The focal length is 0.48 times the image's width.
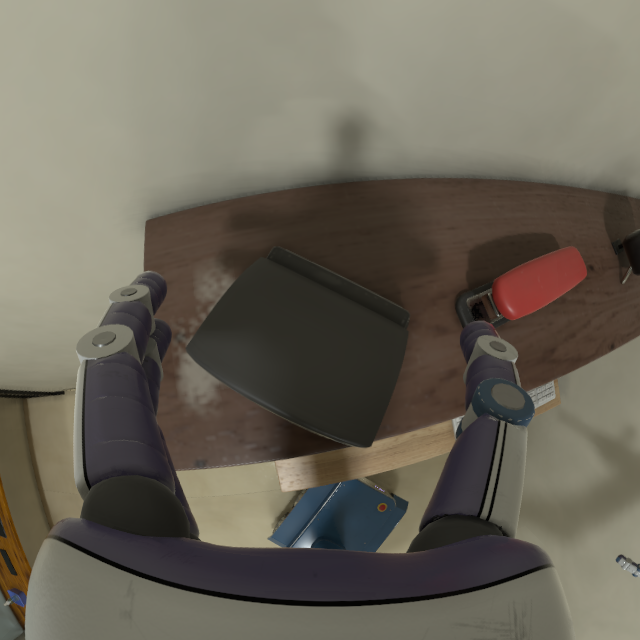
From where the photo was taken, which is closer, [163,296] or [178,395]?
[163,296]

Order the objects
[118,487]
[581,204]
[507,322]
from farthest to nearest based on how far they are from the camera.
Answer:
[581,204] > [507,322] > [118,487]

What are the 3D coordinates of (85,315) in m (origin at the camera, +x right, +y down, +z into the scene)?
(-0.411, -0.008, 0.424)

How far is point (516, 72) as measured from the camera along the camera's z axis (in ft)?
0.433

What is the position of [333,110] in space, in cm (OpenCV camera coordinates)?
(0.9, -14.1, 17.2)

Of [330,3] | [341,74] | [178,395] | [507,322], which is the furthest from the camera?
[507,322]

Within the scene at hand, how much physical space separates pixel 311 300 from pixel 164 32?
173 millimetres

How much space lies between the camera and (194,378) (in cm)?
21.2

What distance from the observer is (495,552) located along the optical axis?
0.029m

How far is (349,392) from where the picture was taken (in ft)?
0.493

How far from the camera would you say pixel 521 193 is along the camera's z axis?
26.9cm

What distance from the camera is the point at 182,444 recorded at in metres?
0.201

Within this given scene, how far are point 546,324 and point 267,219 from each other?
277 millimetres

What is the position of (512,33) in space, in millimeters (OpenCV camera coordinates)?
(119, -178, 100)

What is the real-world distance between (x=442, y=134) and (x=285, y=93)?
0.439 feet

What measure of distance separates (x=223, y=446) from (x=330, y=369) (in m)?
0.113

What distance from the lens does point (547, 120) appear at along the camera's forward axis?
17.6 cm

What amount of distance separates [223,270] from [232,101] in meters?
0.128

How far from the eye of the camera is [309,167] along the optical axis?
0.755 ft

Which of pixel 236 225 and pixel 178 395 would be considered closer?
pixel 178 395

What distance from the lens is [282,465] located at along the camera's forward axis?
76.1cm

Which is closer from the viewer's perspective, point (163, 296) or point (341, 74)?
point (163, 296)

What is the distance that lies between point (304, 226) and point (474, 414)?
0.667ft
